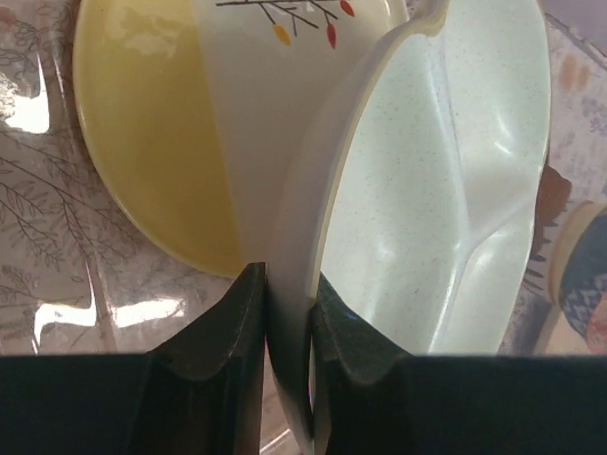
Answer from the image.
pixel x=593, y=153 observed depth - 560 millimetres.
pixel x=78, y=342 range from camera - 217 millimetres.
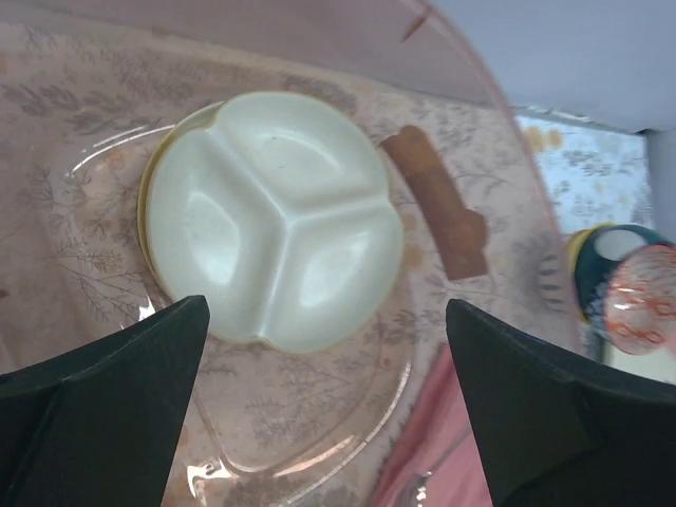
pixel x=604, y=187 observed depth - 588 millimetres.
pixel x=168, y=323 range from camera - 115 millimetres.
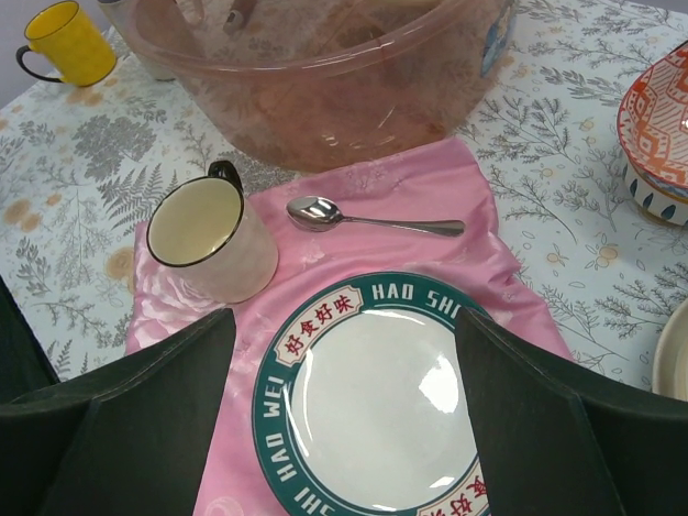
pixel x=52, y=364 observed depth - 427 millimetres.
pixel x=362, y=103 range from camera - 354 millimetres.
